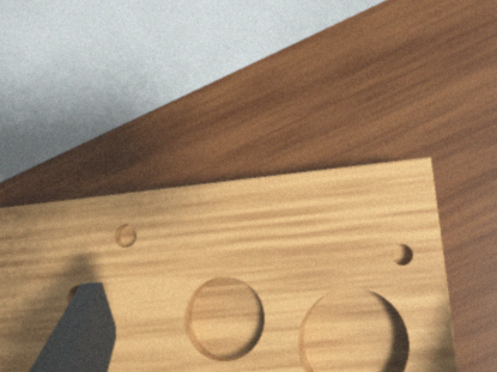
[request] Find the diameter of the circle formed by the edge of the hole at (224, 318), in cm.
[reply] 2.0 cm.
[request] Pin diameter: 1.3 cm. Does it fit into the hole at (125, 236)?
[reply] No.
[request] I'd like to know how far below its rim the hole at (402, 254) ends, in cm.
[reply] 0.5 cm.
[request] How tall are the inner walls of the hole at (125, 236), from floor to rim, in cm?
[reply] 0.4 cm.
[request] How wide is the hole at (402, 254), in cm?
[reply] 0.5 cm.
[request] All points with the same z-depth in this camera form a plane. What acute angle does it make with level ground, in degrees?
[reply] 15 degrees.
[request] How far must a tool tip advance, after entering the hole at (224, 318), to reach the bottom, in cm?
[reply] 0.5 cm.
